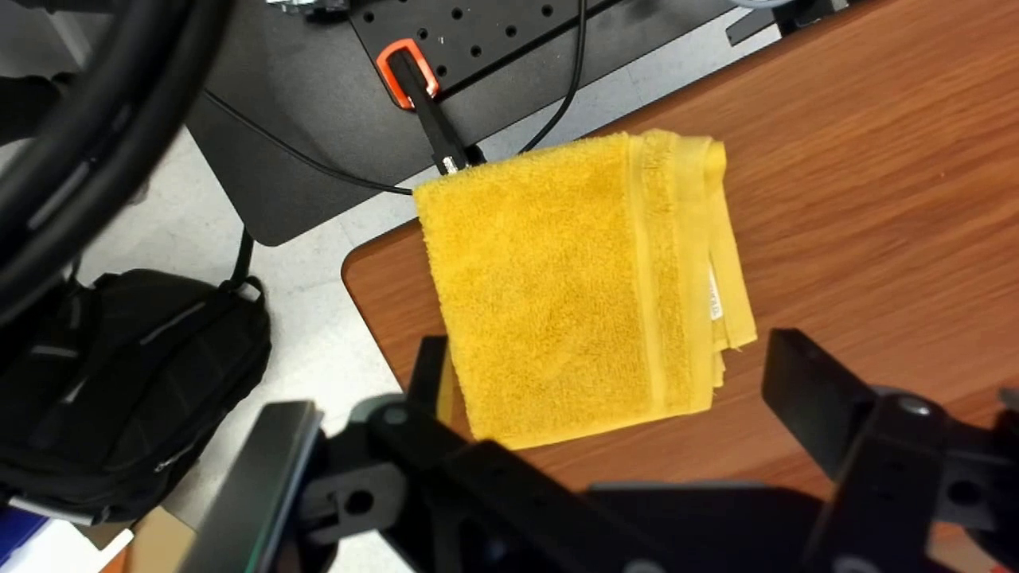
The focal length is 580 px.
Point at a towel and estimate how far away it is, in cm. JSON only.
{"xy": [557, 295], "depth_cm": 33.2}
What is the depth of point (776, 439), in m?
0.383
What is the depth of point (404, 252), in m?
0.361
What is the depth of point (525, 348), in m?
0.341
